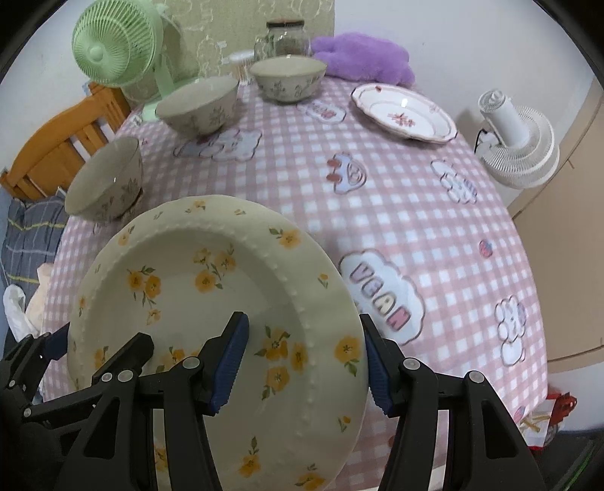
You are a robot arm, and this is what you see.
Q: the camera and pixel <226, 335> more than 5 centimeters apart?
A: yes
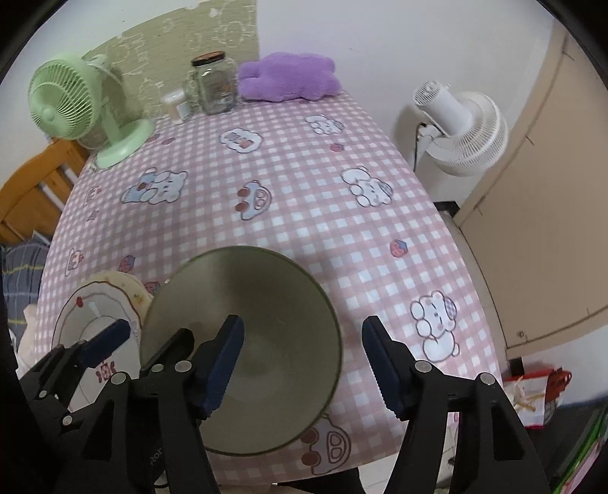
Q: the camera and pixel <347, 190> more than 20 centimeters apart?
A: yes
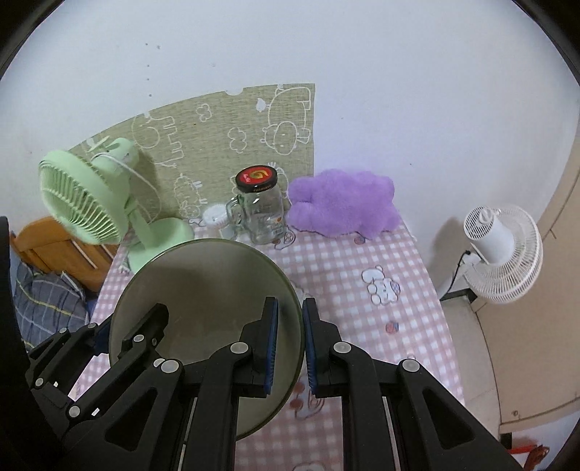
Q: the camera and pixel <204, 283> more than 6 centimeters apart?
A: yes
